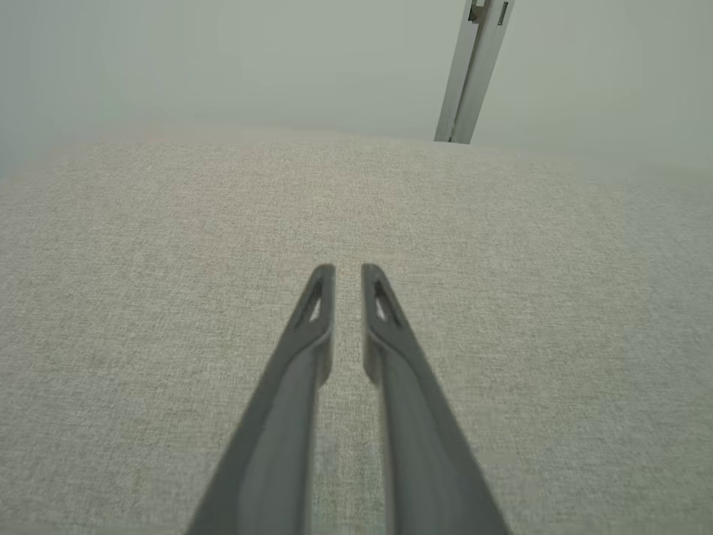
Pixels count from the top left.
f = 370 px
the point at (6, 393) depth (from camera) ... 15.4 centimeters
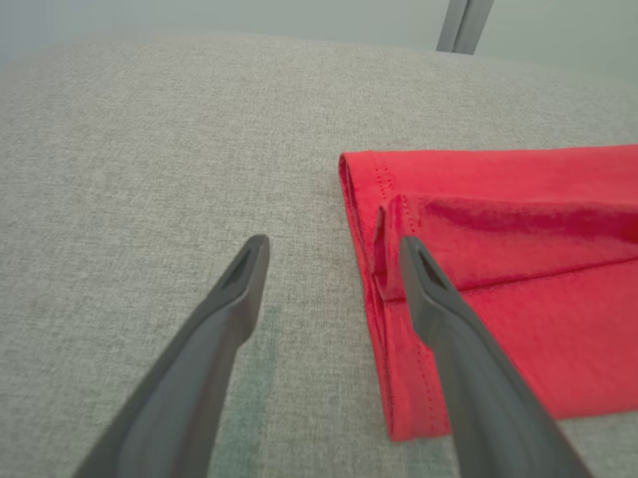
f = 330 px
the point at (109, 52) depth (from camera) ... 27.5 centimeters
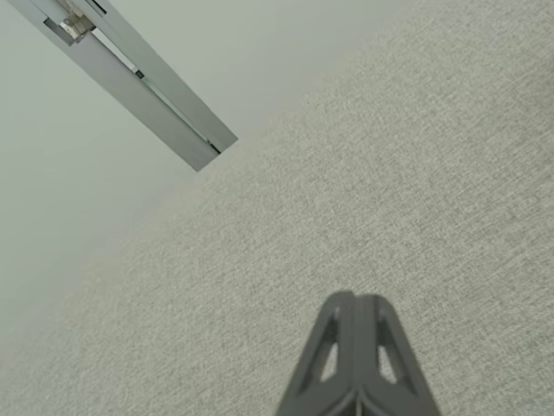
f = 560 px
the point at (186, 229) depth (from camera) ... 38.7 centimeters
